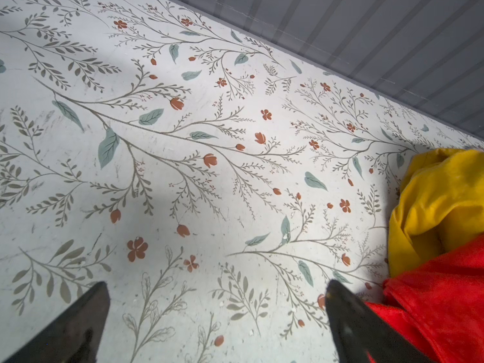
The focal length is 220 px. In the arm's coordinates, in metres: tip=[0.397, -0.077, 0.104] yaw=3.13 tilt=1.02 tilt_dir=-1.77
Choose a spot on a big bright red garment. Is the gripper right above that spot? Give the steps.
Big bright red garment: at (456, 311)
Spot straight below the gripper: (180, 299)
Offset right in the picture ≈ 0.230 m
Offset up in the picture ≈ -0.009 m
Picture right, in the arm's axes = (cos(yaw), sin(yaw)) = (cos(3.13), sin(3.13)) = (-1.000, 0.012)
Picture up, in the arm's axes = (-sin(yaw), cos(yaw)) = (-0.012, -1.000)
Move = offset right * picture right + offset up * picture up = 0.230 * (-1.000, 0.012) + (-0.009) * (-0.012, -1.000) = (-0.230, 0.012) m
Target = tip + move = (0.397, -0.077) + (-0.230, 0.012) = (0.167, -0.065) m
Distance to move = sqrt((-0.230)^2 + 0.012^2) = 0.230 m
Lined up (within 0.02 m)? 0.230 >= 0.02, so no
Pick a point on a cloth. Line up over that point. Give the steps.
Cloth: at (463, 189)
Spot straight below the gripper: (180, 299)
Offset right in the picture ≈ 0.269 m
Offset up in the picture ≈ 0.089 m
Picture right, in the arm's axes = (cos(yaw), sin(yaw)) = (cos(3.13), sin(3.13)) = (-1.000, 0.012)
Picture up, in the arm's axes = (-sin(yaw), cos(yaw)) = (-0.012, -1.000)
Move = offset right * picture right + offset up * picture up = 0.269 * (-1.000, 0.012) + 0.089 * (-0.012, -1.000) = (-0.270, -0.086) m
Target = tip + move = (0.397, -0.077) + (-0.270, -0.086) = (0.127, -0.163) m
Distance to move = sqrt((-0.270)^2 + (-0.086)^2) = 0.283 m
Lined up before the move (within 0.02 m)? 0.283 >= 0.02, so no
